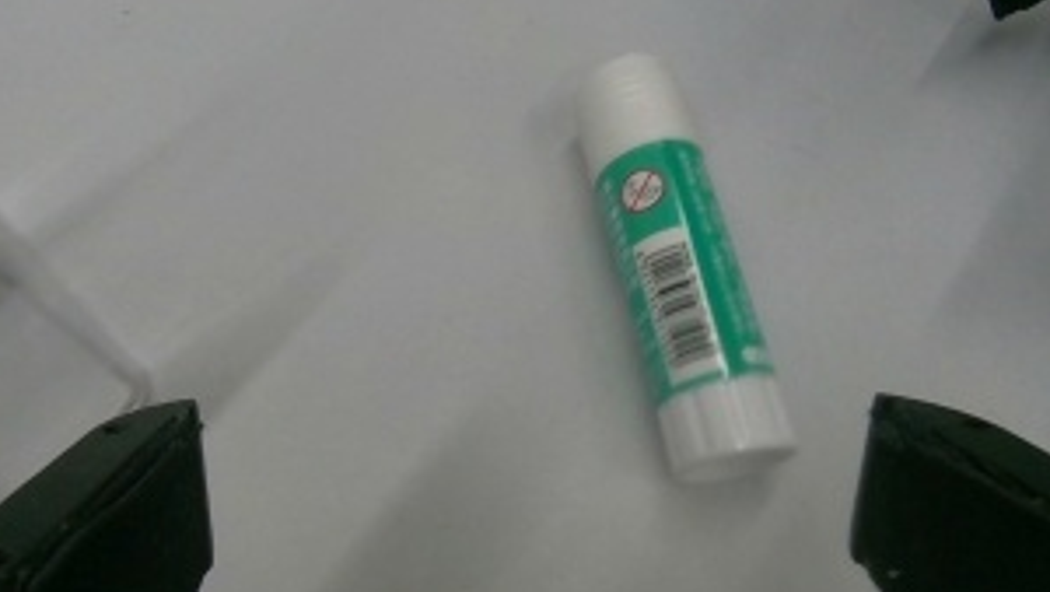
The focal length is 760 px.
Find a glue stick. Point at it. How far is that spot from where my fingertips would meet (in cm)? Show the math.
Where the fingertips would meet: pixel (521, 432), depth ≈ 11.2 cm
Glue stick: pixel (712, 373), depth ≈ 14.9 cm
Ahead = object depth - fingertip depth = 14.9 - 11.2 = 3.7 cm
Right of the fingertips ≈ 4.1 cm
Down from the fingertips ≈ -0.9 cm
Distance = √(ahead² + right² + down²) = √(3.7² + 4.1² + (-0.9)²) = 5.6 cm
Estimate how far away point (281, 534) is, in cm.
15.9
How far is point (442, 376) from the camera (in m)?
0.172
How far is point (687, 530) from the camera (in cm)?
16.0
